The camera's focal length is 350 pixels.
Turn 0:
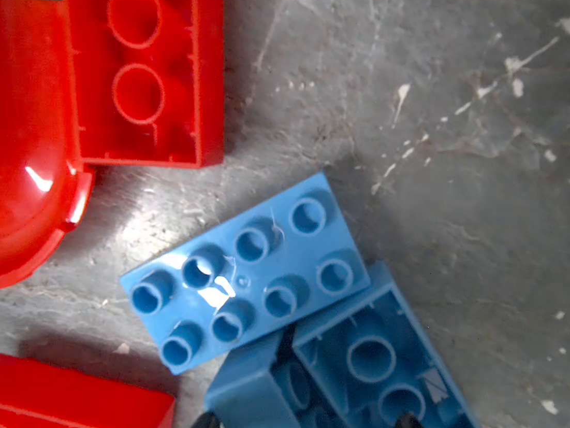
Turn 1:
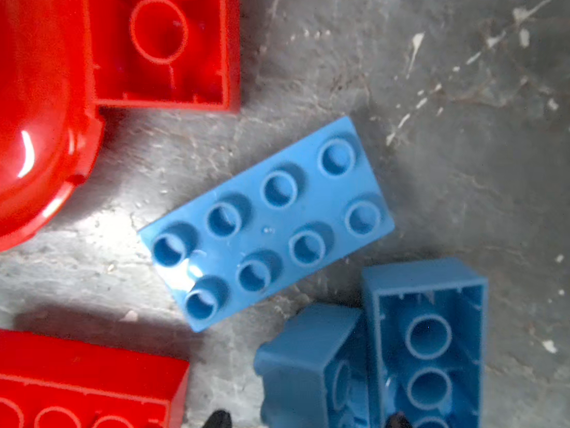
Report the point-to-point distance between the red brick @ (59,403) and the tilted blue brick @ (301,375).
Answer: Approximately 0.073 m.
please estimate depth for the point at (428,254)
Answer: Approximately 0.114 m.
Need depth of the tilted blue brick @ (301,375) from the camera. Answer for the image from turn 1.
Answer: Approximately 0.086 m.
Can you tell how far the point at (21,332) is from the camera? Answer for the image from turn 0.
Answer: Approximately 0.131 m.
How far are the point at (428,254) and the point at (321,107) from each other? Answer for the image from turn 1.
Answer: Approximately 0.058 m.
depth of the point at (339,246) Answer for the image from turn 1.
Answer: Approximately 0.093 m.
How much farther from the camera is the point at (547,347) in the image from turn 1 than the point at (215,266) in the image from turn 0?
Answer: 0.027 m.
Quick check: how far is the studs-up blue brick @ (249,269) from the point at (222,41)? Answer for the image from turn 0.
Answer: Approximately 0.058 m.
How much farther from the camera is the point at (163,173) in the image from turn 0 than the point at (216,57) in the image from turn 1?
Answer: 0.022 m.
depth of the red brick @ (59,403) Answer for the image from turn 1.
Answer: Approximately 0.105 m.
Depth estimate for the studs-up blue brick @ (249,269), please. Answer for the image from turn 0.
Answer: Approximately 0.093 m.
